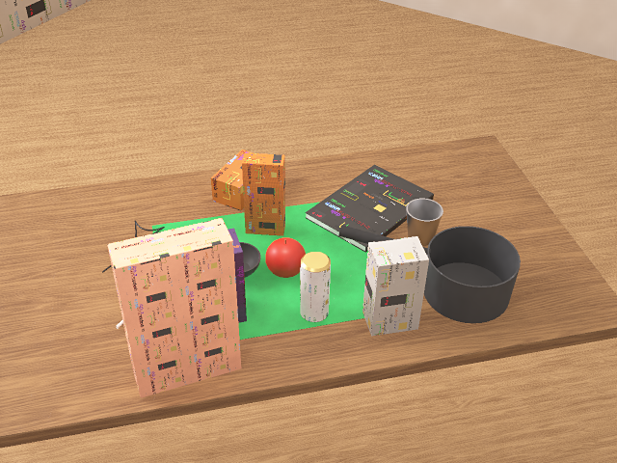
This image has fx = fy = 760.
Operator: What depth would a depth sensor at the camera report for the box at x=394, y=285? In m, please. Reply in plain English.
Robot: Its depth is about 1.30 m.
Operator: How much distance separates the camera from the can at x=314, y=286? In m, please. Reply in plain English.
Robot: It's about 1.34 m away.
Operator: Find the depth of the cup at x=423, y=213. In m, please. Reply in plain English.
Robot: 1.59 m from the camera.
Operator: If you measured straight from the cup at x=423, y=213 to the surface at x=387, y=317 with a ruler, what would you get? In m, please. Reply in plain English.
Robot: About 0.32 m, straight-line.
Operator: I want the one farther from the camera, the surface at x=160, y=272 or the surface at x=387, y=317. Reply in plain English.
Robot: It's the surface at x=387, y=317.
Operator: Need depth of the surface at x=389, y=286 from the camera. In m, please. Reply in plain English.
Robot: Close to 1.31 m.
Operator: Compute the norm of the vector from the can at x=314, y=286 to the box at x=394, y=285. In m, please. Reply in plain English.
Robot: Best guess: 0.14 m.
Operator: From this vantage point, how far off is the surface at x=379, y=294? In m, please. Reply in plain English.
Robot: Estimated at 1.31 m.
